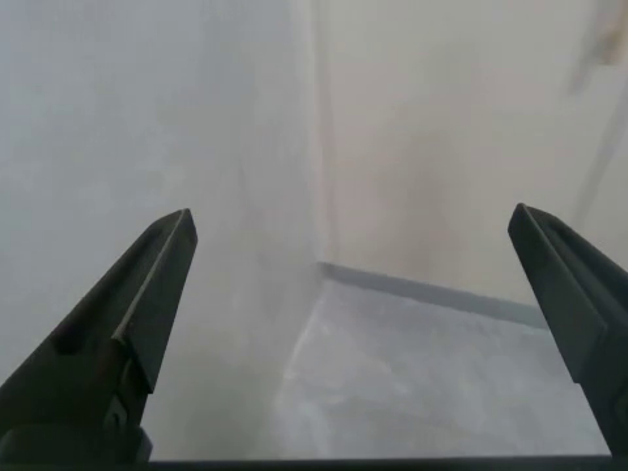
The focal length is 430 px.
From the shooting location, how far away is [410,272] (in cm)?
84.3

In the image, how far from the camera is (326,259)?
905 mm

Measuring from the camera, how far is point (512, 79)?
1.831 ft

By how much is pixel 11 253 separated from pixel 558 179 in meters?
0.670

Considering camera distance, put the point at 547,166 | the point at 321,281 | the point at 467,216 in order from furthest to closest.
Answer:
the point at 321,281 → the point at 467,216 → the point at 547,166

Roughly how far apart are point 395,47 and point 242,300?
42.3 cm

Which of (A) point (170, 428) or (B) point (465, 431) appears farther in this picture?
(B) point (465, 431)

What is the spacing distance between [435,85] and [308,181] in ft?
0.904

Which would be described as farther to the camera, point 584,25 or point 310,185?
point 310,185

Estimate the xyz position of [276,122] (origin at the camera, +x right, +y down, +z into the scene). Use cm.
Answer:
(-5.5, -16.6, 62.4)

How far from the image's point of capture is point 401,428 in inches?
29.84

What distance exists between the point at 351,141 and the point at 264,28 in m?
0.231

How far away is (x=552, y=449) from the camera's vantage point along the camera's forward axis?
701 millimetres

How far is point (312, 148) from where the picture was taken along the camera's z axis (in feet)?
2.436

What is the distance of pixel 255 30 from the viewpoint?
20.85 inches

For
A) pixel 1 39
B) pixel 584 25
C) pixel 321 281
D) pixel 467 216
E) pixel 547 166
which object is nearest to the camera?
pixel 1 39

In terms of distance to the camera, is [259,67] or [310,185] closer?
[259,67]

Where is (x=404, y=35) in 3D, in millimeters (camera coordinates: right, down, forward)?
(124, -273, 574)

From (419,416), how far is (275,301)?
344 millimetres

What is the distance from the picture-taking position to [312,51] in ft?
2.089

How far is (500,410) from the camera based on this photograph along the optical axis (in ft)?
2.482

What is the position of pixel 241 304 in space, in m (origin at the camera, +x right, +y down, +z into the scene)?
(-0.107, 0.102, 0.624)

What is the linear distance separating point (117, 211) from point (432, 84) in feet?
1.497
